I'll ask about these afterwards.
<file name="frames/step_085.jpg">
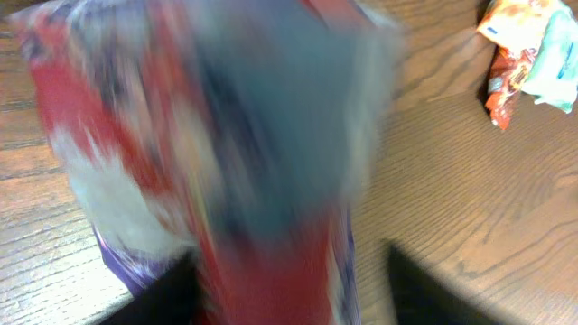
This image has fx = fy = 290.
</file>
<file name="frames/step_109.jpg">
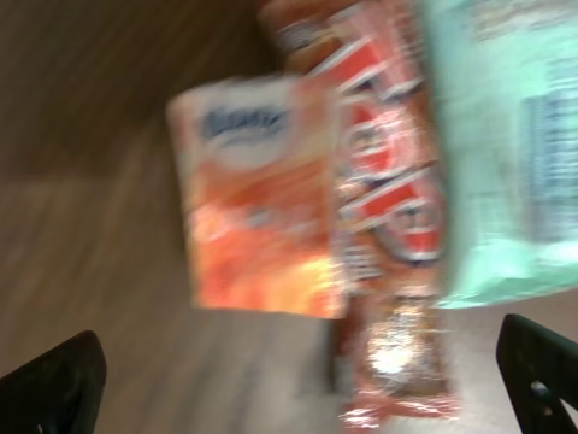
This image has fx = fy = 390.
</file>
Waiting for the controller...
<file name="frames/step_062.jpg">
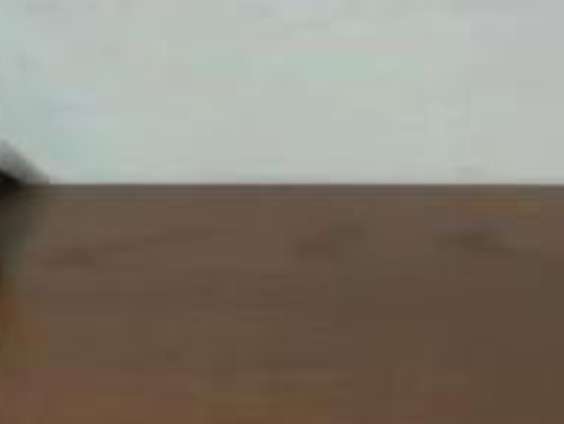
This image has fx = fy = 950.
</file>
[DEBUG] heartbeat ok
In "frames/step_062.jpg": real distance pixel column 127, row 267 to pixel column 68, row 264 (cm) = 3.3
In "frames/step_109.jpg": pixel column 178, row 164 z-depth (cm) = 15.0
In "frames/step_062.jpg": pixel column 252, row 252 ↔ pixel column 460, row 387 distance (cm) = 16.0
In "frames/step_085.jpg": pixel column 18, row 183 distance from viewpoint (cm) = 14.3
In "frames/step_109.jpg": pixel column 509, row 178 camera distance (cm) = 13.2
